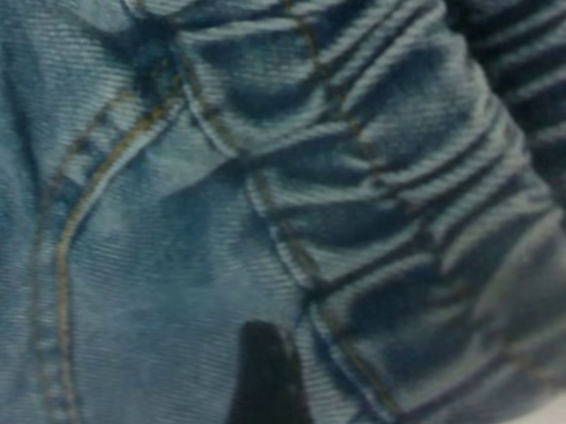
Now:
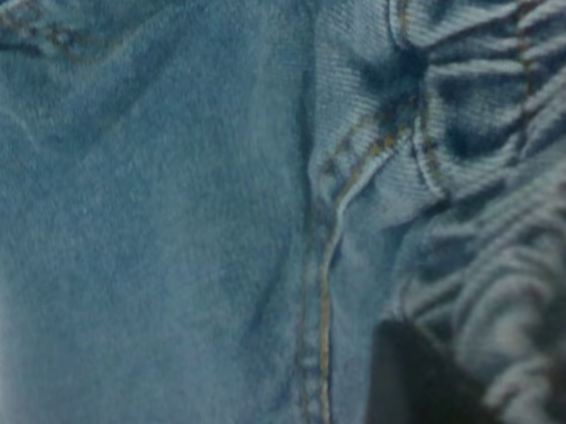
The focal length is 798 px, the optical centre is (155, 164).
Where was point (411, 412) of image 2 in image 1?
on the gripper
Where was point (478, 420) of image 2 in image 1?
on the gripper
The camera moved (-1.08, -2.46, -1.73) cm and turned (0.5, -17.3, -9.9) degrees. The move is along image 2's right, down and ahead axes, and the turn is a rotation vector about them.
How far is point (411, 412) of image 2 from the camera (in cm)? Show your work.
Same point in image 1: it moves with the camera, so can't triangulate
Depth by eye ≈ 10.5 cm
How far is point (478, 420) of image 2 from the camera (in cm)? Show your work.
Same point in image 1: it moves with the camera, so can't triangulate
Depth by eye ≈ 9.6 cm
